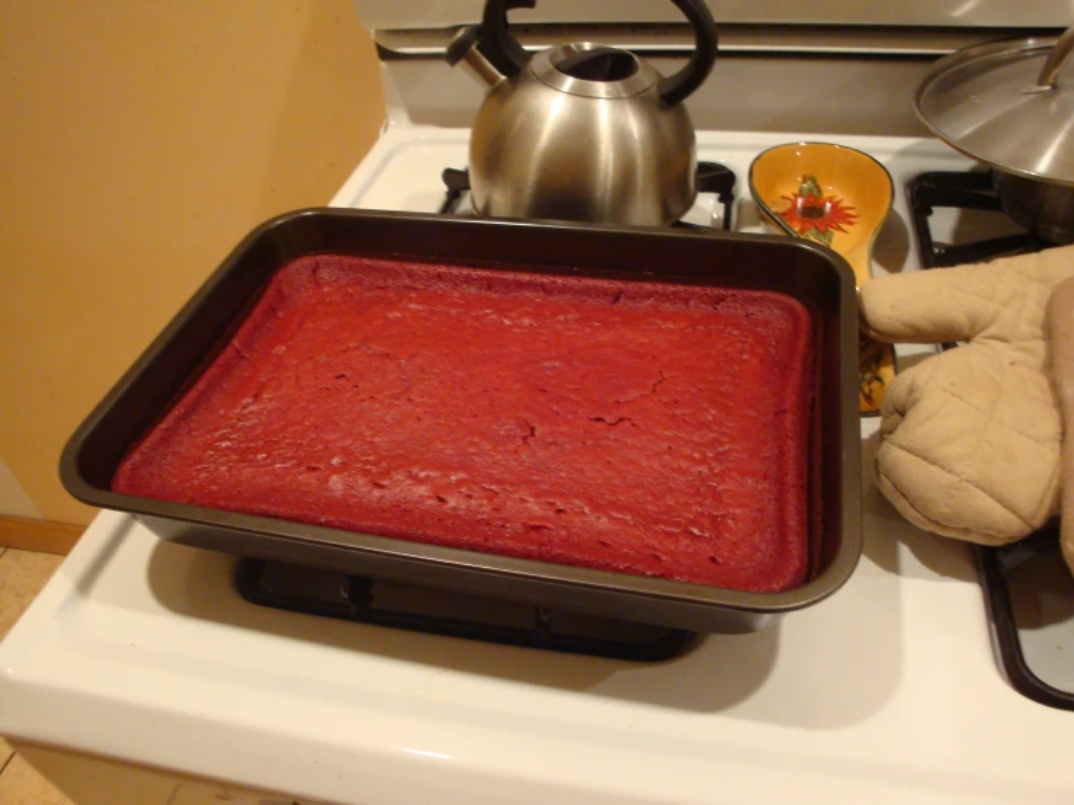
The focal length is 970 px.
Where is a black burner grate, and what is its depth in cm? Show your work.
Position in the image: (449, 612)
Endpoints: (236, 577), (685, 647)
Apparent size = √((685 − 236)² + (647 − 577)²) = 454 px
Physical size ≈ 20.4 cm
Distance = focal length × physical size / apparent size = 970 × 20.4 / 454 = 43.6 cm
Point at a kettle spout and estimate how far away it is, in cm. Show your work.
Position in the image: (473, 57)
Endpoints: (457, 34), (493, 86)
Apparent size = √((493 − 457)² + (86 − 34)²) = 63 px
Physical size ≈ 3.6 cm
Distance = focal length × physical size / apparent size = 970 × 3.6 / 63 = 55.4 cm
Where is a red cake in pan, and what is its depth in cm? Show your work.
Position in the image: (509, 419)
Endpoints: (178, 401), (805, 436)
Apparent size = √((805 − 178)² + (436 − 401)²) = 628 px
Physical size ≈ 30.4 cm
Distance = focal length × physical size / apparent size = 970 × 30.4 / 628 = 47.0 cm
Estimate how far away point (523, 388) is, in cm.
48.2
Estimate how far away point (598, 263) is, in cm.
53.2
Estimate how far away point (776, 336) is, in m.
0.502
